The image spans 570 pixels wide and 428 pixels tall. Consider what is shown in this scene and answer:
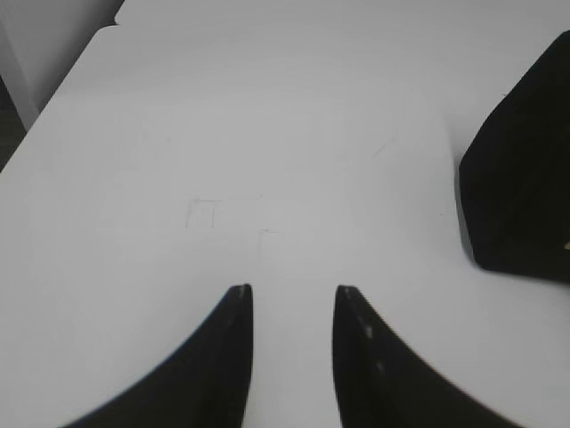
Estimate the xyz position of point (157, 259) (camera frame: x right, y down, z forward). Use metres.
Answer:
(-0.116, 0.052, 0.389)

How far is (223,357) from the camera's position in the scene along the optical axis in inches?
3.20

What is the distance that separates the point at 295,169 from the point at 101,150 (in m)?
0.215

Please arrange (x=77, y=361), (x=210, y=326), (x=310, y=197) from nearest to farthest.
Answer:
1. (x=210, y=326)
2. (x=77, y=361)
3. (x=310, y=197)

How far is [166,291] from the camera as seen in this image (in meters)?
0.368

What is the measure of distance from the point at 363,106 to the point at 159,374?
0.520m

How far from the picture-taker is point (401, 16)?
735 millimetres

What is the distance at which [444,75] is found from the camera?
615 millimetres

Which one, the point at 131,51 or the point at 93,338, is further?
the point at 131,51

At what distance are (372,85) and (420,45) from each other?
142mm

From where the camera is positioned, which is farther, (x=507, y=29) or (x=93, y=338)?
(x=507, y=29)

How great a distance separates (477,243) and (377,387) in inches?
14.63

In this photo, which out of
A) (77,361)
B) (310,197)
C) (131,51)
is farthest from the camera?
(131,51)

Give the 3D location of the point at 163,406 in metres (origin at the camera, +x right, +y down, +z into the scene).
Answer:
(-0.018, 0.030, 0.065)

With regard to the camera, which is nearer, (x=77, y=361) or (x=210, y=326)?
(x=210, y=326)

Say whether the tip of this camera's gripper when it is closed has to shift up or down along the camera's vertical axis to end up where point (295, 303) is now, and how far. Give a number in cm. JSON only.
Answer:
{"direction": "down", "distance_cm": 5.2}

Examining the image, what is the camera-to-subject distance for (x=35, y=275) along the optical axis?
37.4 centimetres

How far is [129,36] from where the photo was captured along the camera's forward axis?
0.653 metres

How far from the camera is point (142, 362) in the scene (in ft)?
1.076

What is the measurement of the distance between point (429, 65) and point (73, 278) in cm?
53.1

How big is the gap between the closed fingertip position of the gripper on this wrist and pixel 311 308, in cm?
24.9

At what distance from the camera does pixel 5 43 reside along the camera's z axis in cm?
44.2

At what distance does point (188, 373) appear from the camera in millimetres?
76

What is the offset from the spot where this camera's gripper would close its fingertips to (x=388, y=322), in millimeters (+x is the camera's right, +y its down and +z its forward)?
(80, 65, 235)

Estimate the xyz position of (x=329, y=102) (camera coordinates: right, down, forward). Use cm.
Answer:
(5.3, -12.8, 56.2)

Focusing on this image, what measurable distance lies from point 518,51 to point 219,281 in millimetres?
582

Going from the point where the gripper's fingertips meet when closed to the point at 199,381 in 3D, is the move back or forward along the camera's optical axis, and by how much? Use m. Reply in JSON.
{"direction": "back", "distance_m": 0.047}
